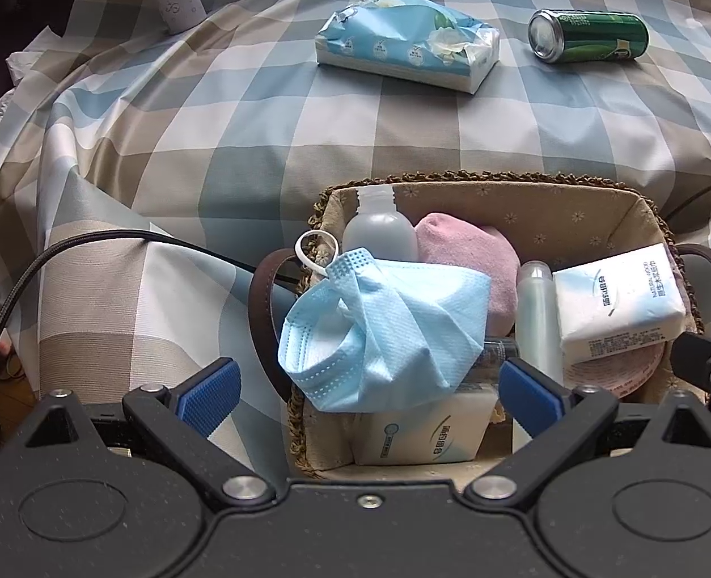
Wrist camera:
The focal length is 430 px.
dist the slim pale tube @ (535,315) to the green can @ (589,37) ... 29 cm
distance from camera to the slim pale tube @ (535,315) ... 24 cm
camera-to-white tissue pack @ (620,300) distance ... 20 cm
the green can @ (589,37) farther than the light blue face mask @ (385,332) by ... 13 cm
the woven basket @ (492,177) range from camera ... 25 cm
distance camera to the blue soft tissue pack @ (407,42) ... 29 cm
the spot at (309,347) distance from viewpoint ... 19 cm
